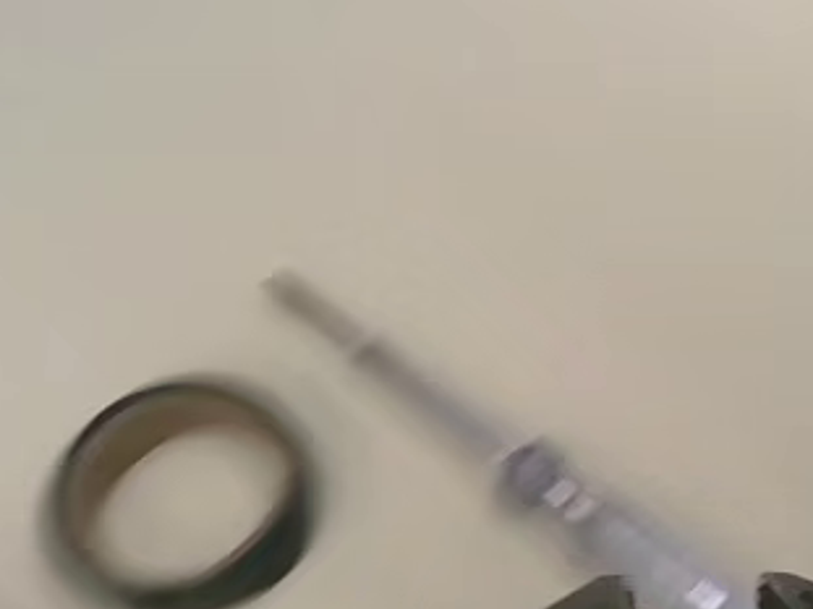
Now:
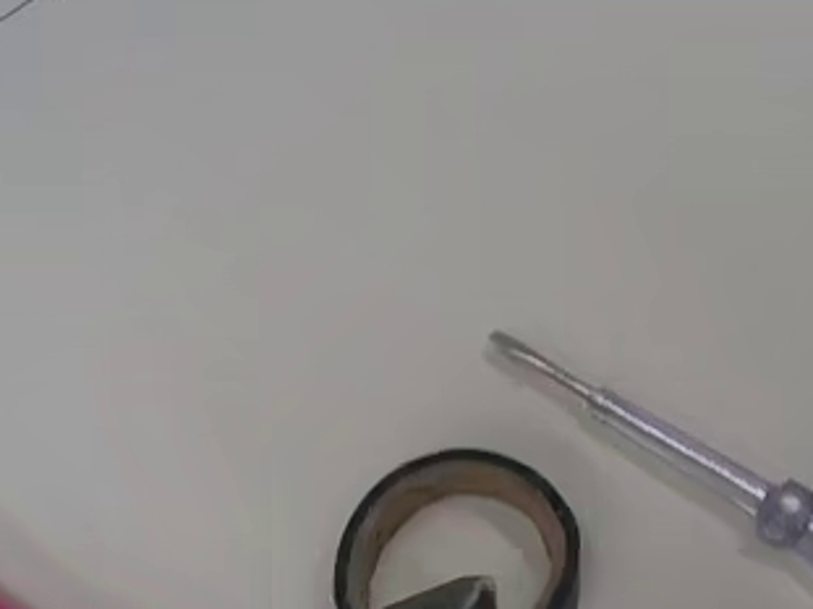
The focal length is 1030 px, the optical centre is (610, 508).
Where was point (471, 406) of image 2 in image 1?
[236, 345]
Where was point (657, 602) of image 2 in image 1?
[381, 552]
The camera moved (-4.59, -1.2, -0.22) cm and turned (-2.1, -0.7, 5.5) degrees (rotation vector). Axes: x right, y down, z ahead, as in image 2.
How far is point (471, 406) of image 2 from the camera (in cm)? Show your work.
In image 1: (236, 345)
Lens distortion: small
Corrected for the turn = (236, 345) rotated by (2.1, 0.7, -5.5) degrees = (232, 343)
Parallax in x = 232 − 471 = -239 px
Pixels from centre = 232 − 610 = -378 px
Depth = (focal length × move right − pixels from centre × move ahead) ÷ parallax = (1030 × (-4.59) − (-378) × (-0.22)) ÷ (-239) = (-4727.7 − 83.16) ÷ (-239) = -4810.86 ÷ (-239) = 20.1 cm
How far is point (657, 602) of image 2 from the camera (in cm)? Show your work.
In image 1: (381, 552)
Lens distortion: small
Corrected for the turn = (381, 552) rotated by (2.1, 0.7, -5.5) degrees = (398, 535)
Parallax in x = 398 − 657 = -259 px
Pixels from centre = 398 − 610 = -212 px
Depth = (focal length × move right − pixels from centre × move ahead) ÷ parallax = (1030 × (-4.59) − (-212) × (-0.22)) ÷ (-259) = (-4727.7 − 46.64) ÷ (-259) = -4774.34 ÷ (-259) = 18.4 cm
